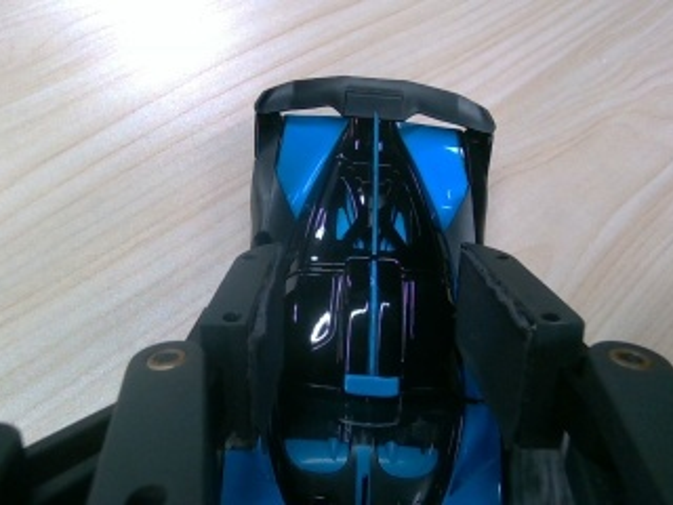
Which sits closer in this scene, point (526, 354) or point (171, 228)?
point (526, 354)

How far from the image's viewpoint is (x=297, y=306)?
91 millimetres

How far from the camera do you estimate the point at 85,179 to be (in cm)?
15.1

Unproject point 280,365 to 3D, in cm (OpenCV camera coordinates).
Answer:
(-1.1, 2.1, 8.7)

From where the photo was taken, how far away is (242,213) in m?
0.151

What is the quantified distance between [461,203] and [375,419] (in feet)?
0.180

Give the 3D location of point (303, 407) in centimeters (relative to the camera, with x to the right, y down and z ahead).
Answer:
(-0.6, 3.0, 8.7)

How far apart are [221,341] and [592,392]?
5.4 cm

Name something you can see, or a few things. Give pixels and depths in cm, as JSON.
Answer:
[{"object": "table", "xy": [41, 158], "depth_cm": 15.3}]

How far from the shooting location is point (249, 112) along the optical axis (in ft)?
0.555

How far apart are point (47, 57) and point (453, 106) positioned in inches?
6.06

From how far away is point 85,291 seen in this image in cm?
13.5

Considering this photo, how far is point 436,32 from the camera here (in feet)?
0.648

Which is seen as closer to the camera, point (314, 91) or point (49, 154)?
point (314, 91)

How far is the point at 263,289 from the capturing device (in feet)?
0.265

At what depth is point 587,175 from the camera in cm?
17.2

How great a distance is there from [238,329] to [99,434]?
2.4cm

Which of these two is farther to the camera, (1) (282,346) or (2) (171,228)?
(2) (171,228)
